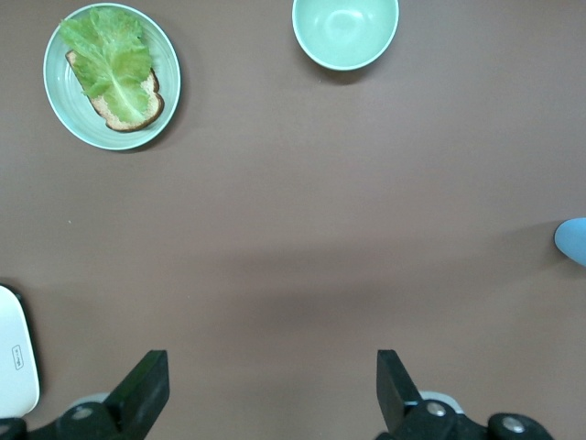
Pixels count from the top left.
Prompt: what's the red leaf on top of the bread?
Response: the leaf on the bread is actually green, and it looks like lettuce.

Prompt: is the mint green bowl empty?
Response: yes, it's empty

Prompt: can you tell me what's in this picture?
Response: a brownish-grey surface with a piece of bread topped with lettuce on a pale green plate, an empty mint bowl, a white rounded object at the left, a blue object at the right edge, and two black gripper fingers at the bottom.

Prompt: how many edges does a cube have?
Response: a cube has 12 edges.

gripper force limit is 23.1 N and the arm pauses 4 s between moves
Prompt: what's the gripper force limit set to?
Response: 23.1 N

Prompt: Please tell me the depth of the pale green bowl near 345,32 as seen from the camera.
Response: Estimated at 487mm.

